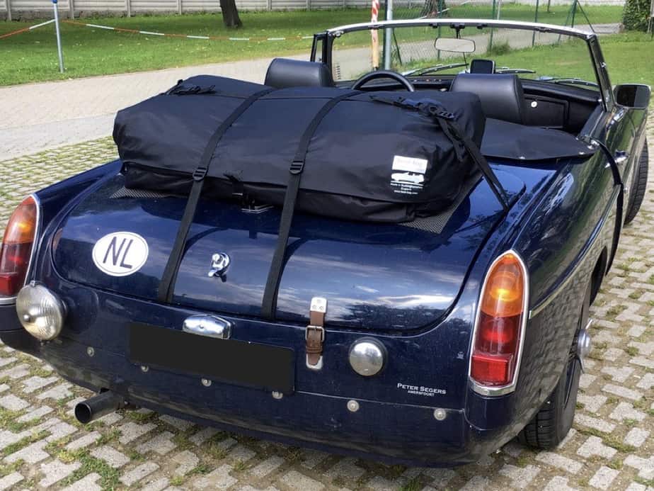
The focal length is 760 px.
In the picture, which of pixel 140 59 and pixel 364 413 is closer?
pixel 364 413

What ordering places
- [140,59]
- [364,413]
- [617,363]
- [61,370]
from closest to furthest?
[364,413], [61,370], [617,363], [140,59]

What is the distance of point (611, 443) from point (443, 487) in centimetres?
78

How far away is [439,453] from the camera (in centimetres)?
234

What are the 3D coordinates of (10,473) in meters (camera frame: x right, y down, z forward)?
(-1.20, 0.87, 2.89)

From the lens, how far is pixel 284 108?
9.05ft

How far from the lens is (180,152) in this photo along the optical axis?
267 cm

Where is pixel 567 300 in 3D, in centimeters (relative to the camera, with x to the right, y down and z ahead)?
(84, 19, 267)

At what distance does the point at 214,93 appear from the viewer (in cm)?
297

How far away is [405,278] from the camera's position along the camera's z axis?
92.4 inches

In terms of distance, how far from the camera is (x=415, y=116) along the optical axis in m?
2.56

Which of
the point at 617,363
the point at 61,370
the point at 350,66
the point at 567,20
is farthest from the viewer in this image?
the point at 567,20

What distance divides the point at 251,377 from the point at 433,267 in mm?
675

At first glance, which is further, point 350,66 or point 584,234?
point 350,66

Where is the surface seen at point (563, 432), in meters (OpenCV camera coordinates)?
(0.93, 0.74, 3.00)

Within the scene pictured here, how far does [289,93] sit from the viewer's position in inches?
115

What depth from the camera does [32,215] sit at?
9.59 ft

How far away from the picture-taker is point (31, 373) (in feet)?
12.2

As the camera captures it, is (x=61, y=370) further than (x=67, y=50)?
No

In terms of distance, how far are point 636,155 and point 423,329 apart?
9.76 ft

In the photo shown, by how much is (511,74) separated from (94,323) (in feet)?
7.17

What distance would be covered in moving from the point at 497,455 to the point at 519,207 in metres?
0.99

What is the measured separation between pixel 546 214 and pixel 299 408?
1079mm
